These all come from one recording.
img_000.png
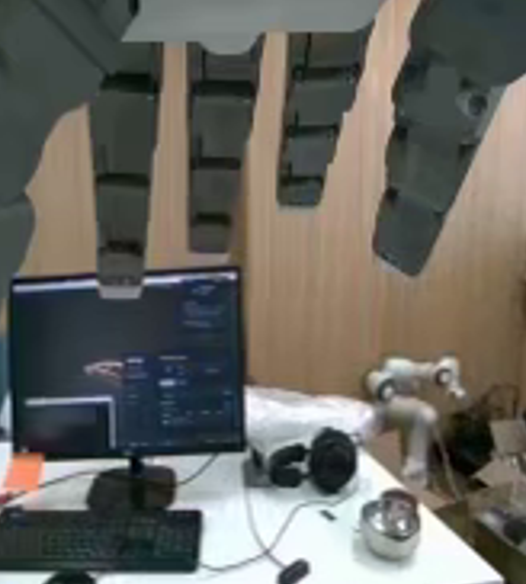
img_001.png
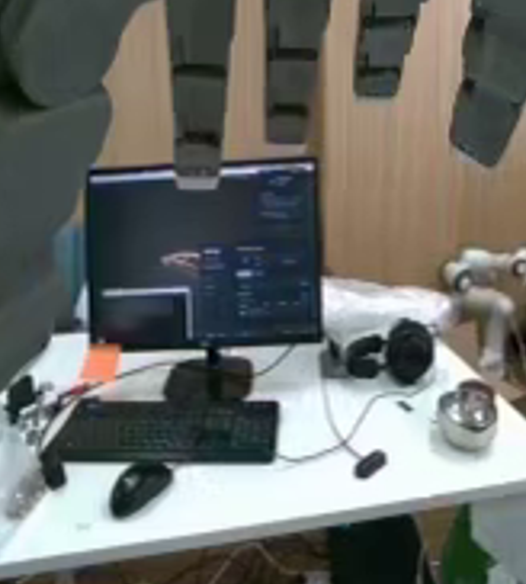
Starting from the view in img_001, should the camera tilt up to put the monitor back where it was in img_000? yes
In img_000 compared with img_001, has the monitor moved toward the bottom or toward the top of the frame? toward the bottom
